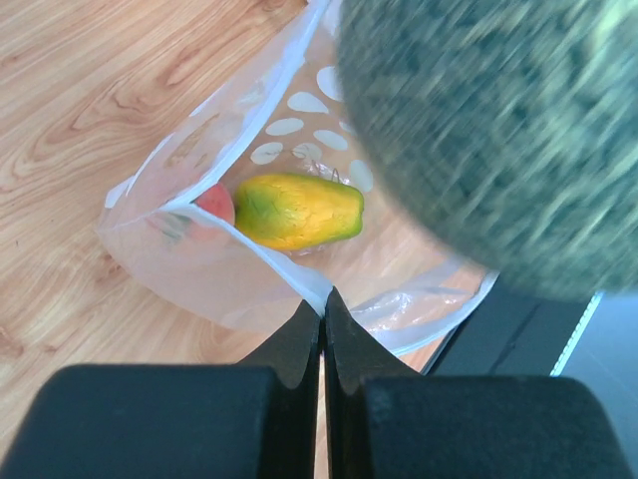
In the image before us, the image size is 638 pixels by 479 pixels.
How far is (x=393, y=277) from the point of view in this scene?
384mm

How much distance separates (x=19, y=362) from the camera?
282mm

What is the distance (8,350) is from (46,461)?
0.336 meters

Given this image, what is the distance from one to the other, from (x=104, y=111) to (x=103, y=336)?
0.604 feet

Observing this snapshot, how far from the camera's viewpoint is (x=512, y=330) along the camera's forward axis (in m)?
0.417

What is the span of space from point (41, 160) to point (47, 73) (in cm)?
7.3

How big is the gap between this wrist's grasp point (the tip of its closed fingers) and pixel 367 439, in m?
0.116

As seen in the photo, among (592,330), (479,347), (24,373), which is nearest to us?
(24,373)

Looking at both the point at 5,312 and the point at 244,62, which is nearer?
the point at 5,312

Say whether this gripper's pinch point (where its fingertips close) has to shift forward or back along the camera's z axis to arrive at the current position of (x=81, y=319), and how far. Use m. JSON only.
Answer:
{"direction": "forward", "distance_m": 0.149}

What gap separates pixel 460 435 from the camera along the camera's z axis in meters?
0.030

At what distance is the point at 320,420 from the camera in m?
0.060

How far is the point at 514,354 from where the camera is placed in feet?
1.357

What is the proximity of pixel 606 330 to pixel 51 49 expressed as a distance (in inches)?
24.99

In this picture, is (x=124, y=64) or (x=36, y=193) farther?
(x=124, y=64)

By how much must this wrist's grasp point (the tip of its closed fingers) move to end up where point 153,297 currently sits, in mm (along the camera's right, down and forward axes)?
(-140, 25, 167)

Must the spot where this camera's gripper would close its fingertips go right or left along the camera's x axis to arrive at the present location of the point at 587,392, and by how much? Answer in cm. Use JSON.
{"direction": "right", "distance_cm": 2.3}

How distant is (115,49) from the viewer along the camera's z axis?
329mm

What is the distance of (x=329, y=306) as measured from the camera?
0.392 feet

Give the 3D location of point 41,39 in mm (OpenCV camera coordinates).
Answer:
(-231, -165, 313)

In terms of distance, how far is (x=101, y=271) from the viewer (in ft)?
1.004

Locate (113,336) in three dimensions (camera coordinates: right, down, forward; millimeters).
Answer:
(-167, 74, 303)

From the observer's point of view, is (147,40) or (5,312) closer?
(5,312)

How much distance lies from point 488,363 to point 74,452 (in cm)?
43.3

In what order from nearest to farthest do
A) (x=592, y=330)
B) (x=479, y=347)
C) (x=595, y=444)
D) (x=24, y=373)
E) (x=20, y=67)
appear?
(x=595, y=444), (x=24, y=373), (x=20, y=67), (x=479, y=347), (x=592, y=330)

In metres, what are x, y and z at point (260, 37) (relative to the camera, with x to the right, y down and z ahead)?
(-0.063, -0.197, 0.372)

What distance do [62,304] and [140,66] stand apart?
208 millimetres
